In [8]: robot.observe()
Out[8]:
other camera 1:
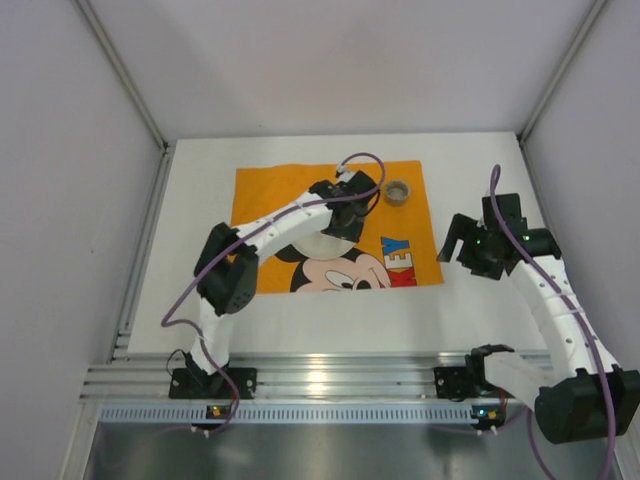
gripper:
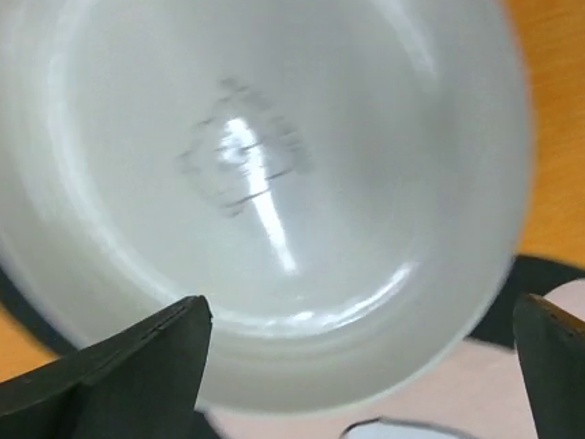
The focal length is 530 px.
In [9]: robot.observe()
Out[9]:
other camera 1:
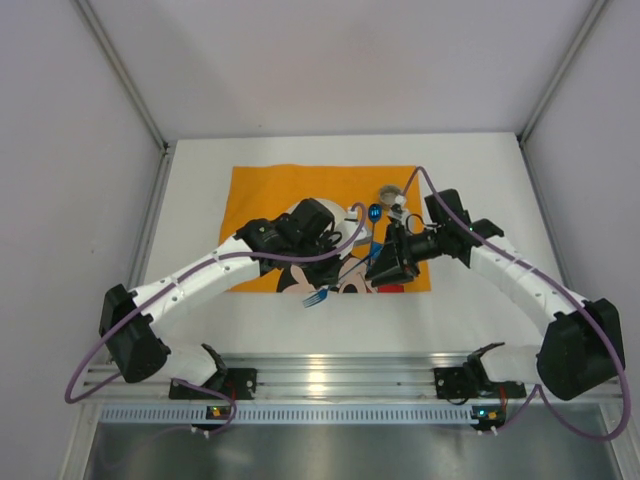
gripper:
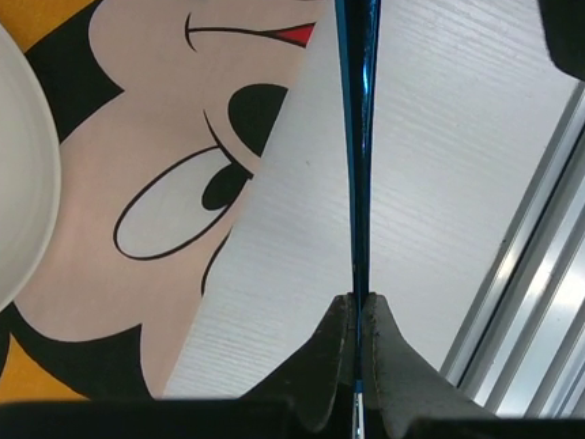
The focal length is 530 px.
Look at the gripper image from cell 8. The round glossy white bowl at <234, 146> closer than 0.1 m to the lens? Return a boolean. False
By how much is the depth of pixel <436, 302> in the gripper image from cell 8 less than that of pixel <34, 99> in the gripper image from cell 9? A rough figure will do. 0.07 m.
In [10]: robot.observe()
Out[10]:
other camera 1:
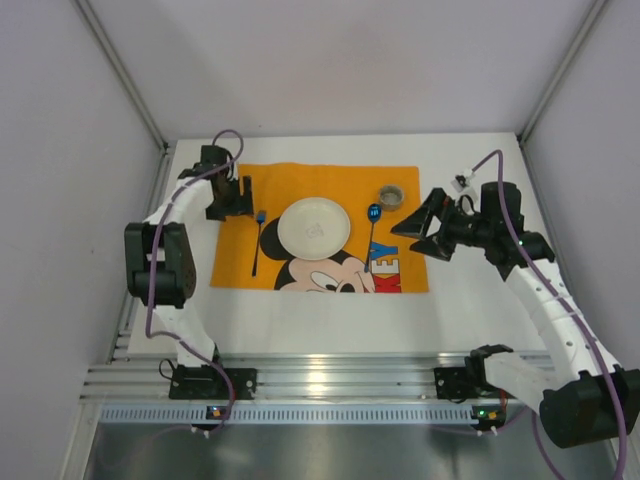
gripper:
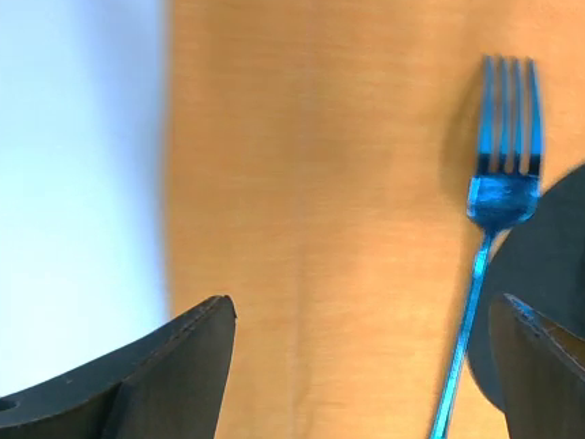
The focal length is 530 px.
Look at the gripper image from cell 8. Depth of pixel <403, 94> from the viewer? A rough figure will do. About 0.17 m.
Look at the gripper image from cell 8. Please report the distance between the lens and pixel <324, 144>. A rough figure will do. About 0.19 m.
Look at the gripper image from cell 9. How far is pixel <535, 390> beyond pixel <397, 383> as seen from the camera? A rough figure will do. About 0.24 m.
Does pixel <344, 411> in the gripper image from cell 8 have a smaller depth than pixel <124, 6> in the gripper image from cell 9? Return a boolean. True
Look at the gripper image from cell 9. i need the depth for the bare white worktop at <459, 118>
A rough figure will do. About 0.29 m.
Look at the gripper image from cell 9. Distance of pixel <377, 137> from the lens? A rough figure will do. About 0.29 m.
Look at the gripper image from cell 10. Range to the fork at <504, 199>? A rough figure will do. About 0.18 m.
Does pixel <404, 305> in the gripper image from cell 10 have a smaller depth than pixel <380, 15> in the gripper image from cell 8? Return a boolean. False
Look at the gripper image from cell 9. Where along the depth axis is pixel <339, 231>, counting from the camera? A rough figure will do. About 0.30 m.
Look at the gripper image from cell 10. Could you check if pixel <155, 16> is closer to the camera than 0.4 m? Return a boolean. True
